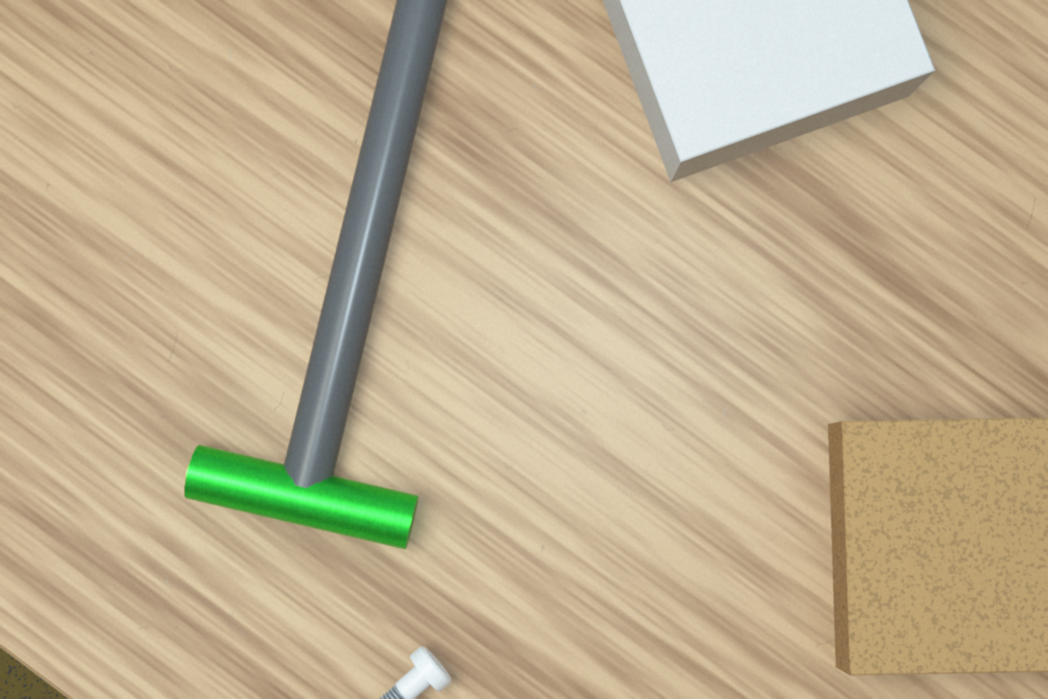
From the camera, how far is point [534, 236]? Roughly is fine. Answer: 87cm.
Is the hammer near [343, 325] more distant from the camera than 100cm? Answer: No.
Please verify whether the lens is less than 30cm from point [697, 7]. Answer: No.
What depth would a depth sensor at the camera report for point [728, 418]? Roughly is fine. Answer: 86cm.
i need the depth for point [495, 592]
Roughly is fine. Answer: 85cm.
